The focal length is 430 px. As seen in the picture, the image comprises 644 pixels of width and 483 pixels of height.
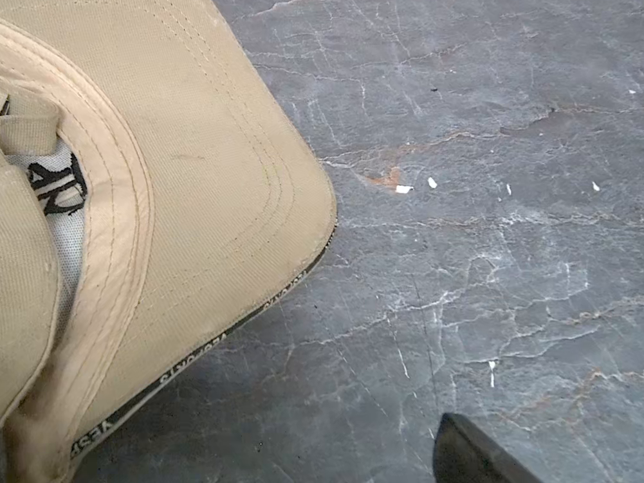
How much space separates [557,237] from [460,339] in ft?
0.219

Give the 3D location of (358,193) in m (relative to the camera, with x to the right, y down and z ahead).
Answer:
(0.014, -0.021, 0.201)

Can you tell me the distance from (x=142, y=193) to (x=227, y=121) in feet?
0.164

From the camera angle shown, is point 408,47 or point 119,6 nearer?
point 119,6

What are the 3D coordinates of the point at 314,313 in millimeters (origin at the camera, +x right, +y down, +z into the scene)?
(-4, 25, 169)

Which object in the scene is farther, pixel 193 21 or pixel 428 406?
pixel 193 21

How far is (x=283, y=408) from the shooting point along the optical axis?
15.0 cm

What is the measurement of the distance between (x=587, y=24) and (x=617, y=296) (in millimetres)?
179

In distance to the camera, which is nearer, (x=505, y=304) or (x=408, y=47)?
(x=505, y=304)

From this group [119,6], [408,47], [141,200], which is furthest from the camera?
[408,47]

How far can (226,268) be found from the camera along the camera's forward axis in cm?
13.5

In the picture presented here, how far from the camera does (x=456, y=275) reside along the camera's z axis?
0.189 metres

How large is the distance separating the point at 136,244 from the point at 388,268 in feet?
0.327

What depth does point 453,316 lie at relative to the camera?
18.1cm

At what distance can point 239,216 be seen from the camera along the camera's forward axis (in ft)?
0.494

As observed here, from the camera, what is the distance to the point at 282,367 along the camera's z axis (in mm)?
157

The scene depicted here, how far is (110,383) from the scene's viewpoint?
4.13 inches

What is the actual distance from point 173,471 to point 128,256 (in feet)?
0.210

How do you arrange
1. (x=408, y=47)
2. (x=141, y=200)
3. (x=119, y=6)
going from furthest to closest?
1. (x=408, y=47)
2. (x=119, y=6)
3. (x=141, y=200)

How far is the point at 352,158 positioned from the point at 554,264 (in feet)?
0.291

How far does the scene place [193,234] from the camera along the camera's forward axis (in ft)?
0.461

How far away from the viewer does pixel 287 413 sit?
0.491 ft

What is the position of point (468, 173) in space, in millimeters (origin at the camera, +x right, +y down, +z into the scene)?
(64, -30, 218)
